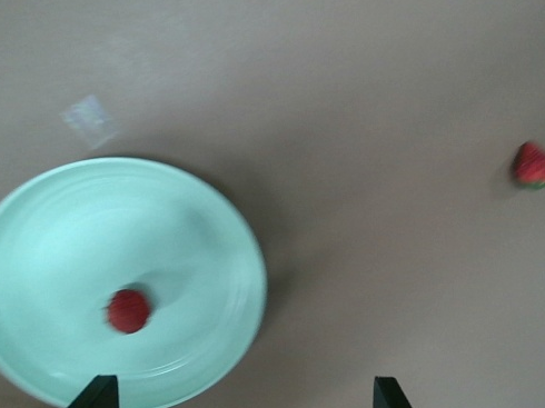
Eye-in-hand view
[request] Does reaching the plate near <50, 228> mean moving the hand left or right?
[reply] left
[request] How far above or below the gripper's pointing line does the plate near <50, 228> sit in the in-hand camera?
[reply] up by 4.6cm
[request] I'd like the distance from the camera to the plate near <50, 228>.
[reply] 30.0cm
